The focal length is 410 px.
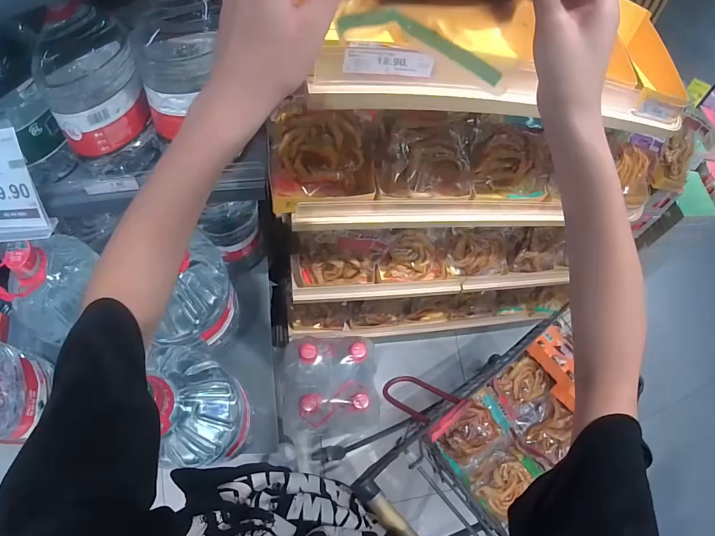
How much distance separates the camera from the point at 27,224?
53.1cm

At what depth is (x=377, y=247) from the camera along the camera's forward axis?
3.211 ft

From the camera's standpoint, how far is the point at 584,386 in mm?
296

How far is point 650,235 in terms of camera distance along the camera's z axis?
1260 mm

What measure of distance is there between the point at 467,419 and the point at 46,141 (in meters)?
1.156

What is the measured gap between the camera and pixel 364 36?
0.939 feet

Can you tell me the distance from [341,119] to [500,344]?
52.78 inches

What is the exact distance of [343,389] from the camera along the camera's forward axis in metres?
1.217

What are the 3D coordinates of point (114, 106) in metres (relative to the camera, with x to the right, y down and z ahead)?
(-0.339, -0.230, 0.465)

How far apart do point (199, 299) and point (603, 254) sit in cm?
68.0

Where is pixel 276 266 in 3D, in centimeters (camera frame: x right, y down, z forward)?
(-29.9, -0.6, 148.8)

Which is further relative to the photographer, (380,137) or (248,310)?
(248,310)

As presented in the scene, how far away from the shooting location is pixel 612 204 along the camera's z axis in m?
0.233

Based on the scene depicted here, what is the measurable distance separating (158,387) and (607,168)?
22.38 inches

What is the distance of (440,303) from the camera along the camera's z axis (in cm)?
147.4

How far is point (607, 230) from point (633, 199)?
2.794 feet

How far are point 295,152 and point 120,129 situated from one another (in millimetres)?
286

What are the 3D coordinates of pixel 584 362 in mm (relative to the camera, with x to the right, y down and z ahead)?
(192, 79, 295)

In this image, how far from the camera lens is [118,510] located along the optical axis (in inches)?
8.34
